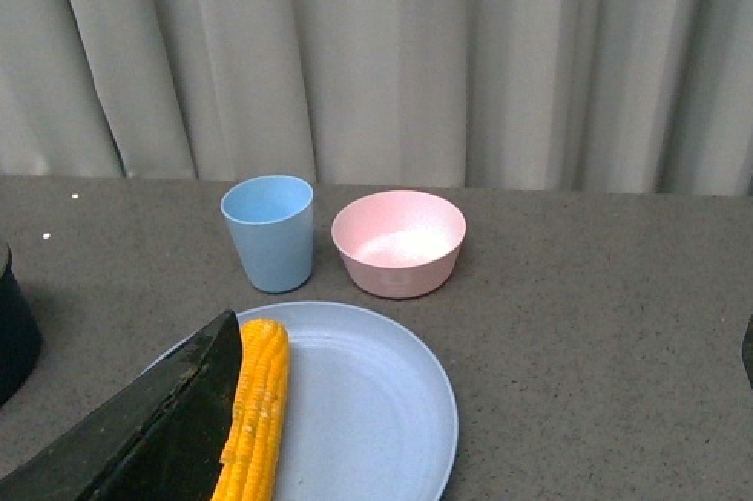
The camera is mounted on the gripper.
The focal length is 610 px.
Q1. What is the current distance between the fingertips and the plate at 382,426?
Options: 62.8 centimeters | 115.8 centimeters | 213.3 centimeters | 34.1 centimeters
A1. 34.1 centimeters

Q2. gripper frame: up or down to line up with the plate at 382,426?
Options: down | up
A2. down

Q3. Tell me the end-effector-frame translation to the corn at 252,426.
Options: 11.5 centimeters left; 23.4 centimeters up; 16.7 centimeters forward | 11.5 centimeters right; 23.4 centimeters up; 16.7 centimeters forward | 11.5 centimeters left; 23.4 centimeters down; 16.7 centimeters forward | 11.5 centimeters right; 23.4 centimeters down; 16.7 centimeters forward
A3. 11.5 centimeters left; 23.4 centimeters down; 16.7 centimeters forward

